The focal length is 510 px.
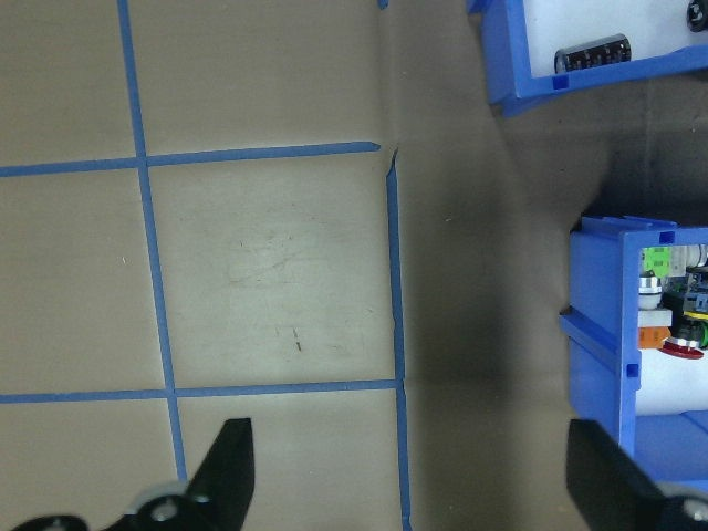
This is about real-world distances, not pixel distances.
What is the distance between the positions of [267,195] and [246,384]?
19.8 centimetres

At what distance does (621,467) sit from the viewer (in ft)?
0.370

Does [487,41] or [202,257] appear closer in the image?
[487,41]

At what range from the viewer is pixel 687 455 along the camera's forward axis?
46.0cm

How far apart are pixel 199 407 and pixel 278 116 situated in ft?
1.021

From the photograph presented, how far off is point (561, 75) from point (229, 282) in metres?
0.350

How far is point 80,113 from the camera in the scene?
49.6cm

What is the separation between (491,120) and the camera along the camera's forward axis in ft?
1.572

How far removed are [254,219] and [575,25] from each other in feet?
1.135

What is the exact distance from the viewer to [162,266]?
0.518 meters

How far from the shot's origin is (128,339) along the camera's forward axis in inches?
20.99

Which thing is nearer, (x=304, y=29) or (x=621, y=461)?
(x=621, y=461)

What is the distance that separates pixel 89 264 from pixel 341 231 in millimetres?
260

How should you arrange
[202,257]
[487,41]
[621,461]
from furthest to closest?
[202,257] → [487,41] → [621,461]

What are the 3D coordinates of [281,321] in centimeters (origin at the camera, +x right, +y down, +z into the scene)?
(-7.9, 5.7, 52.2)

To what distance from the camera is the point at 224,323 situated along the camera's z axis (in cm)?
52.5

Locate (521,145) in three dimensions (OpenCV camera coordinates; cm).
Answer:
(15.3, -11.3, 48.2)

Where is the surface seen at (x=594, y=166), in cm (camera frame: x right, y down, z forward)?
(22.2, -9.4, 48.2)

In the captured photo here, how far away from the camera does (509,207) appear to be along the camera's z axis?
0.492 meters

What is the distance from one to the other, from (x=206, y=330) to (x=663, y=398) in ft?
1.528

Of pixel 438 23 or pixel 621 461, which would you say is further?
pixel 438 23

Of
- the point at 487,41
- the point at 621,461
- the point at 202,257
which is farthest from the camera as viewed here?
the point at 202,257

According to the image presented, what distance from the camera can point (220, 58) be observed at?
0.482 meters
